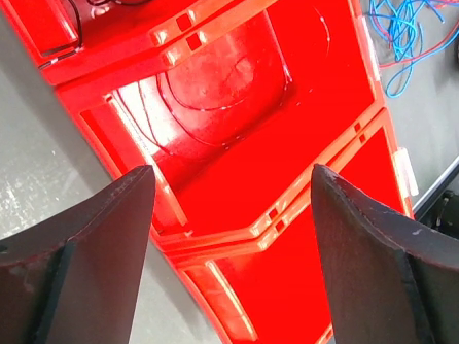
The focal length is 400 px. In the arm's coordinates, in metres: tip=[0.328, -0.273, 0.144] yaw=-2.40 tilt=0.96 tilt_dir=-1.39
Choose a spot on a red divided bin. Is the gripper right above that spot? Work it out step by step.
Red divided bin: pixel (259, 289)
Where the gripper would land: (139, 146)
Error right in the picture ≈ 0.118 m
Error up in the picture ≈ -0.135 m
Picture right, in the arm's axes = (cos(yaw), sin(yaw)) = (cos(-2.40), sin(-2.40)) = (-0.737, -0.675)
Picture up, in the arm's axes = (-sin(yaw), cos(yaw)) = (0.675, -0.737)
Move = error right × picture right + error up × picture up = 0.118 × (-0.737, -0.675) + (-0.135) × (0.675, -0.737) = (-0.178, 0.020) m
Target = tip + move = (0.328, -0.273) + (-0.178, 0.020) = (0.150, -0.253) m
Distance to move = √((-0.178)² + 0.020²) = 0.179 m
Lined up (within 0.02 m)? 0.179 ≥ 0.02, so no
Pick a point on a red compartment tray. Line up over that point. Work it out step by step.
Red compartment tray: pixel (278, 89)
Where the gripper would land: (139, 146)
Error right in the picture ≈ 0.141 m
Error up in the picture ≈ 0.028 m
Picture right, in the arm's axes = (cos(yaw), sin(yaw)) = (cos(-2.40), sin(-2.40)) = (-0.737, -0.675)
Picture up, in the arm's axes = (-sin(yaw), cos(yaw)) = (0.675, -0.737)
Move = error right × picture right + error up × picture up = 0.141 × (-0.737, -0.675) + 0.028 × (0.675, -0.737) = (-0.085, -0.116) m
Target = tip + move = (0.328, -0.273) + (-0.085, -0.116) = (0.243, -0.389) m
Distance to move = √((-0.085)² + (-0.116)²) = 0.144 m
Already lined up (within 0.02 m)? 0.144 ≥ 0.02, so no
